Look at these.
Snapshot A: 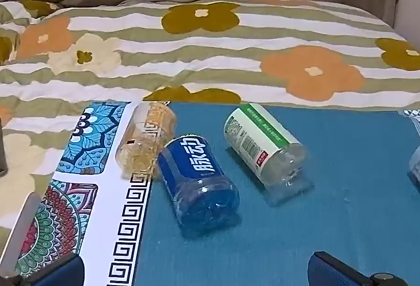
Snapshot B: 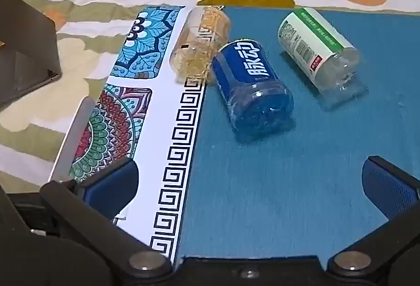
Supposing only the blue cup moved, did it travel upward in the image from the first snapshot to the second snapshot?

Yes

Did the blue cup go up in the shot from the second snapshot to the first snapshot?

No

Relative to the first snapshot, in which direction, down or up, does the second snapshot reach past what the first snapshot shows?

Down

